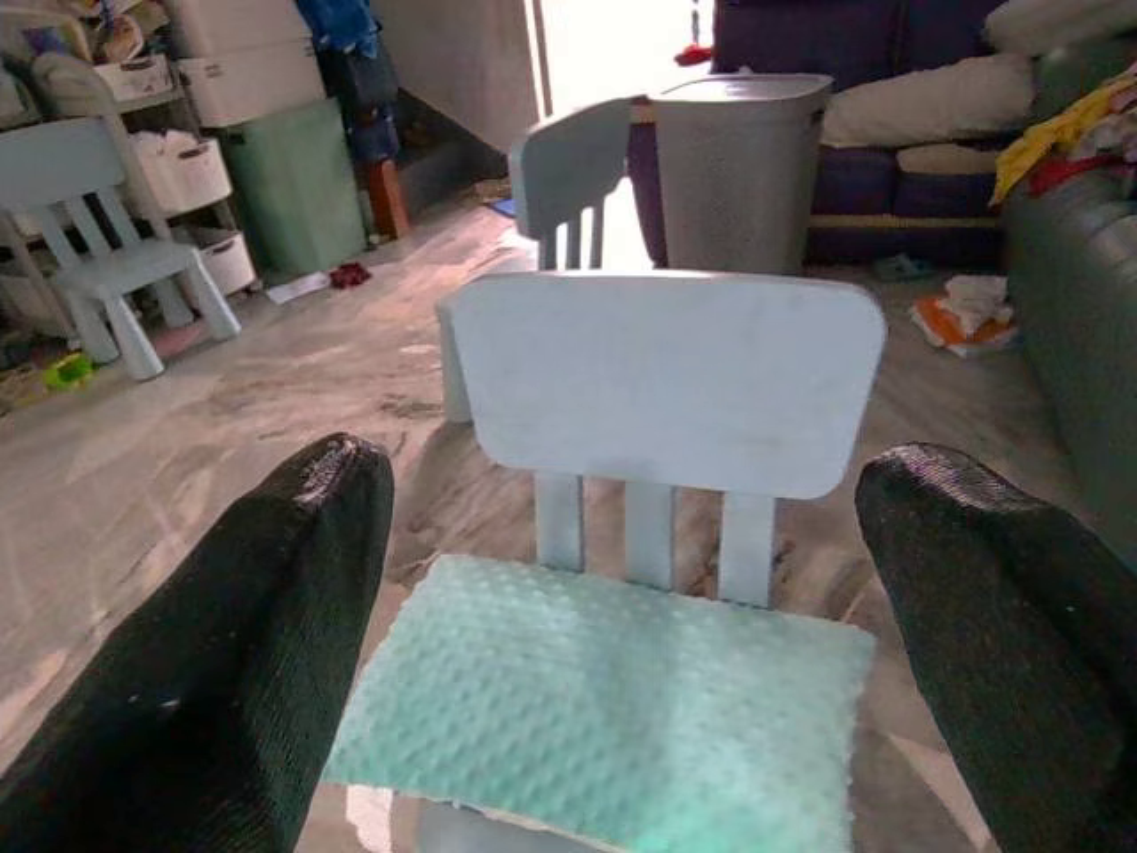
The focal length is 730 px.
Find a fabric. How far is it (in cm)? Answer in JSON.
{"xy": [610, 711], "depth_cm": 56.0}
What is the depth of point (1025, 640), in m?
0.067
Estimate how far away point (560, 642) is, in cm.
61.2
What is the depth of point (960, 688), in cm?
8.0
